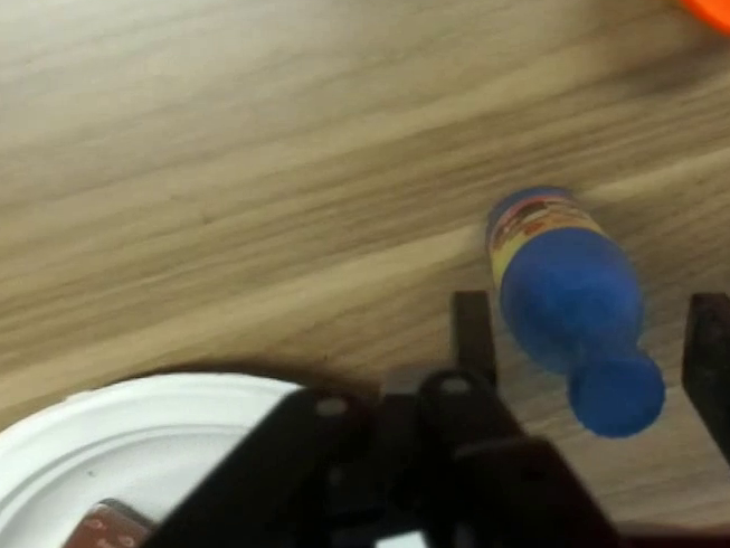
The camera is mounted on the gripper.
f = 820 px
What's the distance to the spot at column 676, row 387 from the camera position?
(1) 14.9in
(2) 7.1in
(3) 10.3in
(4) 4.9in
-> 3
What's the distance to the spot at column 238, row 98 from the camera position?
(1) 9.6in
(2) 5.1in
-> 1
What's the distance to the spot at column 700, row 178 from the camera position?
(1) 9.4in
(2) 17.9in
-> 1
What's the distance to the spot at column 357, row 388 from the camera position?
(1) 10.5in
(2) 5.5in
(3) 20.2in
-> 1
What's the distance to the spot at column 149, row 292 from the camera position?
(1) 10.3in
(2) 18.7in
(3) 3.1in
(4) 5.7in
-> 1
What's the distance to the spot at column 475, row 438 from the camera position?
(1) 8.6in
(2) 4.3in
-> 2
